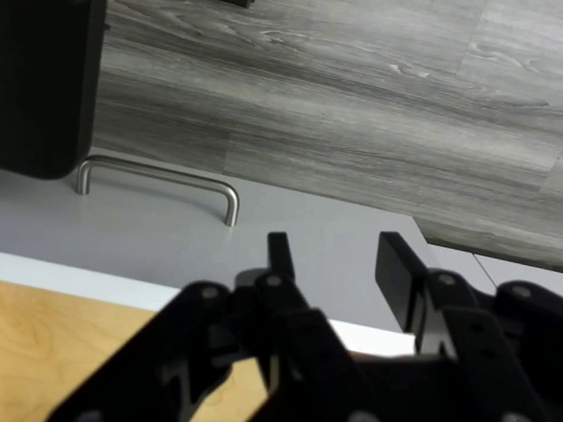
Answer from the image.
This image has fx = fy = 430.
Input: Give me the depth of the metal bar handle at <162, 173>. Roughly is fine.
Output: Estimated at 0.29 metres.
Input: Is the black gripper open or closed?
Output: Open
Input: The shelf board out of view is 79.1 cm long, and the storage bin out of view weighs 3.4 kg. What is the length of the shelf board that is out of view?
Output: 79.1 cm
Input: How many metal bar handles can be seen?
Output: One
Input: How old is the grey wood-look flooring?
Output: Can't tell from the photo
